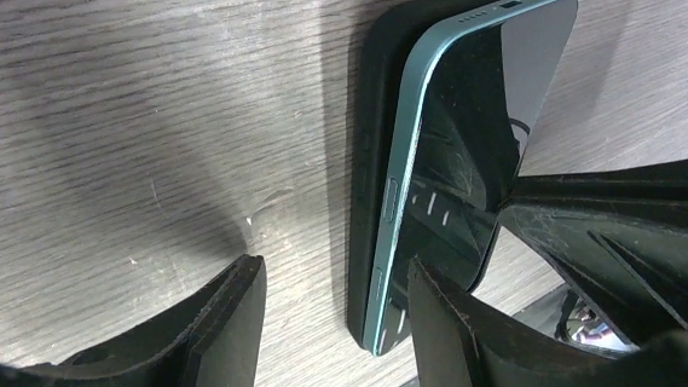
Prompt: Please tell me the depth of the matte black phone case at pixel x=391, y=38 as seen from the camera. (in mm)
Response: about 117 millimetres

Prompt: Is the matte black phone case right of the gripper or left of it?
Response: right

